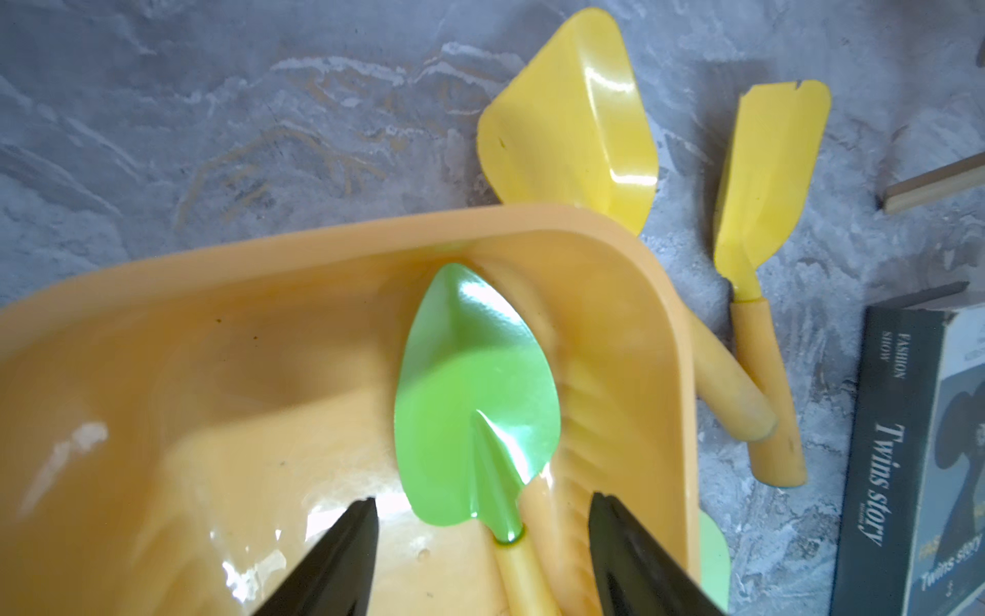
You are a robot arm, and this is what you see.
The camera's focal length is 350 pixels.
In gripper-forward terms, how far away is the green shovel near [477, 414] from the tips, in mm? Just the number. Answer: 38
